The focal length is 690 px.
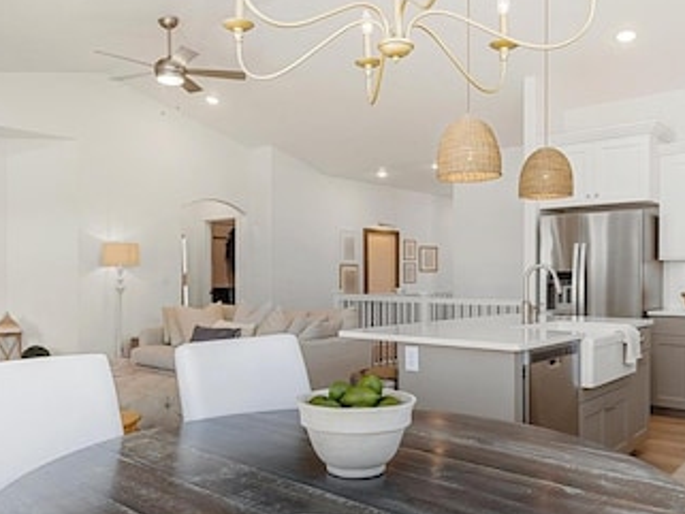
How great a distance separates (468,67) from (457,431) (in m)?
4.79

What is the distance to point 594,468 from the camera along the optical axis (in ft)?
4.46

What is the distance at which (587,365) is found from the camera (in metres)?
3.38

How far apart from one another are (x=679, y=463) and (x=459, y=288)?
414 cm

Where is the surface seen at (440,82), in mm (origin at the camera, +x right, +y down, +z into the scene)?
(883, -1547, 6190)

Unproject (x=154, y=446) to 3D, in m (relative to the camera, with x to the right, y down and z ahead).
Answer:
(-0.43, 0.44, 1.56)

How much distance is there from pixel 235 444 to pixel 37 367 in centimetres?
53

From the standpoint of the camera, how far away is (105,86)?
7.22m

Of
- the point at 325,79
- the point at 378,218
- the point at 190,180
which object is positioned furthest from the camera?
the point at 378,218

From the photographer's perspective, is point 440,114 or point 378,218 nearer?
point 440,114

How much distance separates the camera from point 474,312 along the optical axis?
284 inches

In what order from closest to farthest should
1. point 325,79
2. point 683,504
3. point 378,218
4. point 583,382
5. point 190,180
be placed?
1. point 683,504
2. point 583,382
3. point 325,79
4. point 190,180
5. point 378,218

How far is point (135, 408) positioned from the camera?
15.6 feet

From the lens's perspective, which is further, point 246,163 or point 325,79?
point 246,163

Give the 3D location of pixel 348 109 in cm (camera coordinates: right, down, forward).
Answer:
(8, -148, 707)

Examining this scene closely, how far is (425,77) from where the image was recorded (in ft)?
20.3

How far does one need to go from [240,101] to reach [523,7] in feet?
11.2

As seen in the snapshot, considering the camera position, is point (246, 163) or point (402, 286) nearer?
point (246, 163)

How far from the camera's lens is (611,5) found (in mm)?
4714

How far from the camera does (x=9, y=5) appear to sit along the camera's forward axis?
4.61m

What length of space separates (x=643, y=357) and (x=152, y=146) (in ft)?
18.3

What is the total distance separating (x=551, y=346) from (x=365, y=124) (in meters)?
4.64

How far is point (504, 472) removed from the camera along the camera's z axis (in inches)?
53.0
